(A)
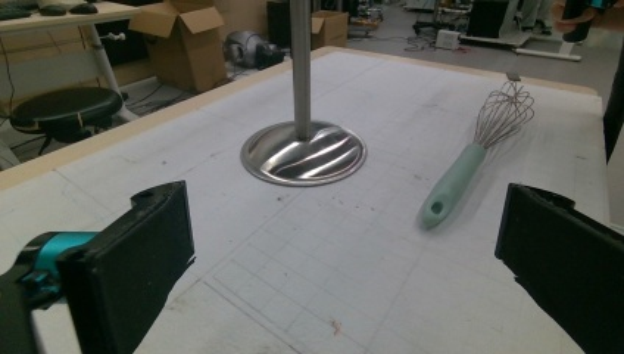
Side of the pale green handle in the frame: right.
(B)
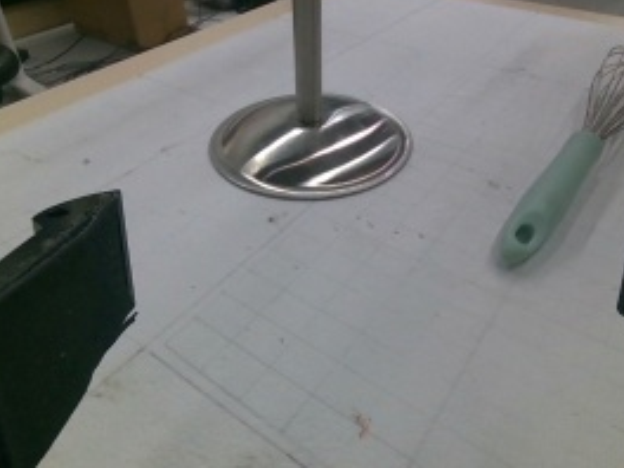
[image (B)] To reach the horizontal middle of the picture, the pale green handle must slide left.
